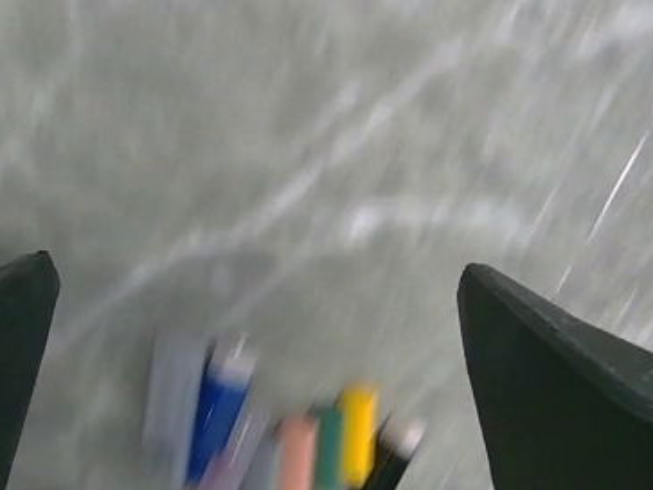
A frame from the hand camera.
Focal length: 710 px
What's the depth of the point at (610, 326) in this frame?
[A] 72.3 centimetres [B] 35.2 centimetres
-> B
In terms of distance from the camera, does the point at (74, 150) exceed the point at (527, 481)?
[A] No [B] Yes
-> B
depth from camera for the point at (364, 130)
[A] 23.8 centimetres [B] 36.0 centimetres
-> A
